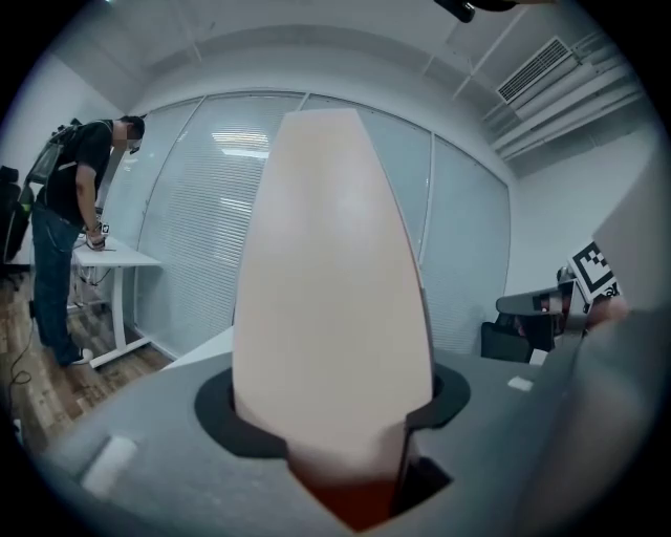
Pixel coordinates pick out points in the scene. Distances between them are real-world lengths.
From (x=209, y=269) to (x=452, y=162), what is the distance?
2085 millimetres

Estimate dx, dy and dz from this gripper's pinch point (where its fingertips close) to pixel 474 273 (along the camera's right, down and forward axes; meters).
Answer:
(1.138, -0.001, 0.950)

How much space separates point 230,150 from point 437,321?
6.516 feet

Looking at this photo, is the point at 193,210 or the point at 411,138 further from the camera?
the point at 411,138

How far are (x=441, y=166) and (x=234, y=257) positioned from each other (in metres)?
1.710

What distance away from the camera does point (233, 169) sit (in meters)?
0.881

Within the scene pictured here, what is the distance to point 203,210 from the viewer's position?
86.3cm

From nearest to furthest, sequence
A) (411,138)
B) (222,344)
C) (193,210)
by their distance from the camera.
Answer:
(222,344) < (193,210) < (411,138)

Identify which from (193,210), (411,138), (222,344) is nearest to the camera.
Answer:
(222,344)

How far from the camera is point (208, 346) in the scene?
32.8 centimetres

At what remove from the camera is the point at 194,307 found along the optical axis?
86.0 cm

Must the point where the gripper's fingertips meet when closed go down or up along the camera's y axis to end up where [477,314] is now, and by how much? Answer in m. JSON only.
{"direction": "down", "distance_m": 0.355}

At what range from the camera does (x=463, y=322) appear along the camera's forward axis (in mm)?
1048

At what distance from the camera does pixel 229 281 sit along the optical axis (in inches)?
34.73

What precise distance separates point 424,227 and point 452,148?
0.947 meters

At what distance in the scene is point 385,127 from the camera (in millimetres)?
999

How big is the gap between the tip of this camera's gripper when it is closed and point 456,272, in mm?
1305

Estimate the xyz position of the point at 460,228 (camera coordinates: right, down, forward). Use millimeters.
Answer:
(995, -309, 1048)

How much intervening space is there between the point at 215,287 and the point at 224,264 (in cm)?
16.8

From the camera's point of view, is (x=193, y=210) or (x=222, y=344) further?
(x=193, y=210)

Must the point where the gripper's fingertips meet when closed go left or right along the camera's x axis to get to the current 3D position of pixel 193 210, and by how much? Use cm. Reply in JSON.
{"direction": "left", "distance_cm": 100.4}

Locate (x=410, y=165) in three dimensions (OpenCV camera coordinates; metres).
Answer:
(0.566, -0.769, 1.010)

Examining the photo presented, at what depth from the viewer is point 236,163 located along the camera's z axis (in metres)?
0.883

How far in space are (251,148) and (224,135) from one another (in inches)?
12.67

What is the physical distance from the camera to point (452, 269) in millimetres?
1033

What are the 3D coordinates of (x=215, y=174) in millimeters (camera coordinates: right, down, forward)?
(-850, -655, 869)

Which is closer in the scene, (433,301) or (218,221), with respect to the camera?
(218,221)
